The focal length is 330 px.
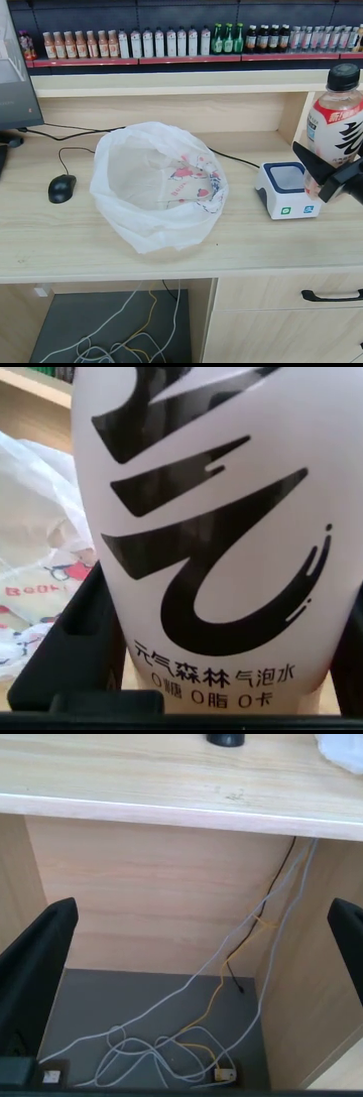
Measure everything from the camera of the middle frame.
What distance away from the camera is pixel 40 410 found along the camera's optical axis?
0.645 meters

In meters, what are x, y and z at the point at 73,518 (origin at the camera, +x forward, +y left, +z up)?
(0.440, 0.141, 0.039)

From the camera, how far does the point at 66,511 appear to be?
44.1 cm

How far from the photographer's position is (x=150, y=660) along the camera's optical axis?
8.1 cm

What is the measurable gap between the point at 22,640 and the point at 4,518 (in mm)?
237

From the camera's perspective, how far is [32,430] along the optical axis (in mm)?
673

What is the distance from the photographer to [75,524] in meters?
0.443

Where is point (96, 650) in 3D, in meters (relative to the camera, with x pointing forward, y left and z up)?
(0.075, 0.019, -0.023)

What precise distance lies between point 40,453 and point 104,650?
1.283 feet

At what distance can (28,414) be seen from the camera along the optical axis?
66.3 cm

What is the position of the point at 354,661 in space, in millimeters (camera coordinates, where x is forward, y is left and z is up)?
(80, -43, -28)

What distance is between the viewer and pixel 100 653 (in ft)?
0.246

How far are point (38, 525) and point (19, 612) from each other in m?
0.165

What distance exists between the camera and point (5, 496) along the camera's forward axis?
42.5cm

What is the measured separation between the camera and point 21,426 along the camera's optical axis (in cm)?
68.1
